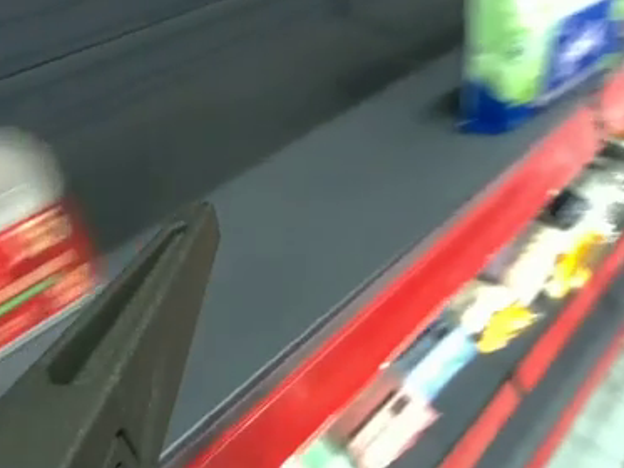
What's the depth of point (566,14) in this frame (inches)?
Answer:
14.6
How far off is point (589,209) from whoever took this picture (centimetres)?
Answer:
80.0
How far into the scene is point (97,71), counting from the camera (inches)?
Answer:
19.6
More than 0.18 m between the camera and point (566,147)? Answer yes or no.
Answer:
Yes.
